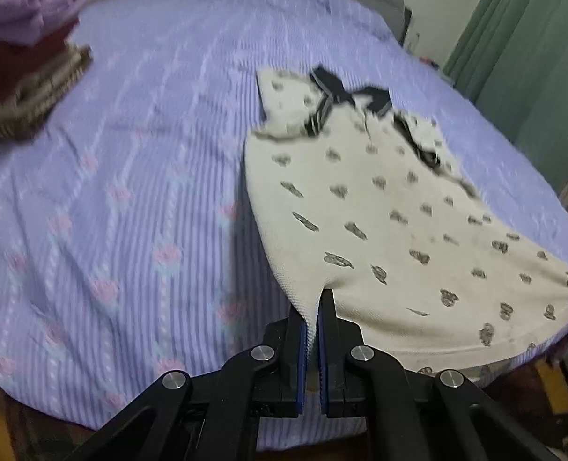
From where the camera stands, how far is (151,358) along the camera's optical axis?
0.555 feet

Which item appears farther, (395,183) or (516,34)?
(516,34)

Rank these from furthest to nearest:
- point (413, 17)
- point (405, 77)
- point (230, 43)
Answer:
point (413, 17), point (405, 77), point (230, 43)

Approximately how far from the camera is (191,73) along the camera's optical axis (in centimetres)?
34.9

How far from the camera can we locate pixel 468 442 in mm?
40

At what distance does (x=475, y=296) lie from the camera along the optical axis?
221 millimetres

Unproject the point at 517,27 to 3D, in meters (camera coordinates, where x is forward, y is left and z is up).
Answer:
(1.053, -1.506, 1.360)

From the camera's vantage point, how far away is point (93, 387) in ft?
0.469

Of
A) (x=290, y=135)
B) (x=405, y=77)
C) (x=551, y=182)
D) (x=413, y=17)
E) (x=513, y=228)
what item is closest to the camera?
(x=290, y=135)

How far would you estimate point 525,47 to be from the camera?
3.380 ft

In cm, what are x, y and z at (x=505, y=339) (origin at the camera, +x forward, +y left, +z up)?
(17.9, -18.6, -9.6)

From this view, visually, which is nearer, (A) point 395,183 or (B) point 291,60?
(A) point 395,183

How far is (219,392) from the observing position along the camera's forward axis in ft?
0.211

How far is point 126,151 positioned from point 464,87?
2246mm

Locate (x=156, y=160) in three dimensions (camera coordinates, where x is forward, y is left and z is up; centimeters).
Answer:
(25.0, 12.3, 6.5)

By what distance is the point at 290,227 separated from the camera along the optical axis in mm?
203

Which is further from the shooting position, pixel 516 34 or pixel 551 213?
pixel 516 34

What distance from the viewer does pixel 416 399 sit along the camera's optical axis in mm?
62

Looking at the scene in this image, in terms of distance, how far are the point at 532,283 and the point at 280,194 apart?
0.292m

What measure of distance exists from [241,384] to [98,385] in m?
0.156

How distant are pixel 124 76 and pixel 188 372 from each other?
37.1 centimetres

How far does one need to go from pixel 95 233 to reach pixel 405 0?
7.975 ft

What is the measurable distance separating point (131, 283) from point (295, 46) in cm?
57.4
